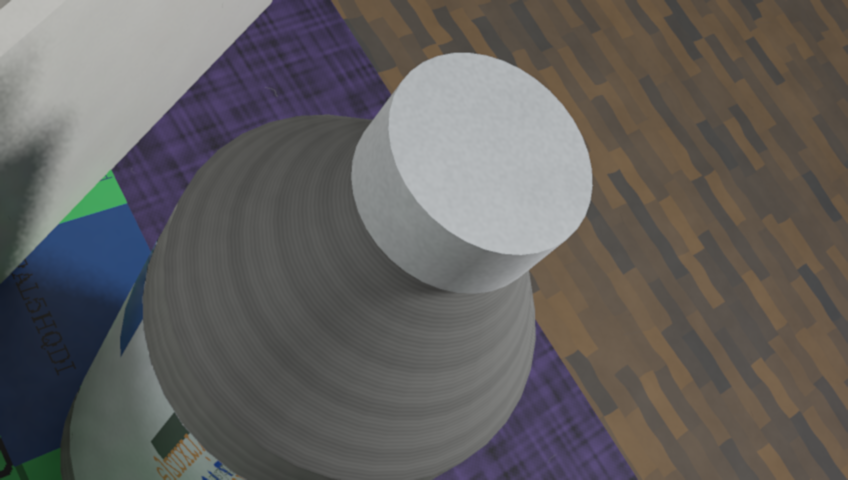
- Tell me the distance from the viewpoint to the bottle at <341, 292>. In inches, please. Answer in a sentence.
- It's about 6.1 inches away.
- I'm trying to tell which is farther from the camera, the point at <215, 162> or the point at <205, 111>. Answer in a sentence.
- The point at <205, 111> sits farther back.
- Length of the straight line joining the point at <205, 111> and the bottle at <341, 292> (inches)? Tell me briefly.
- Best guess: 6.8 inches.
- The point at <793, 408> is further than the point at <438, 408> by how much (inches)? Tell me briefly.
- Estimated 40.7 inches.
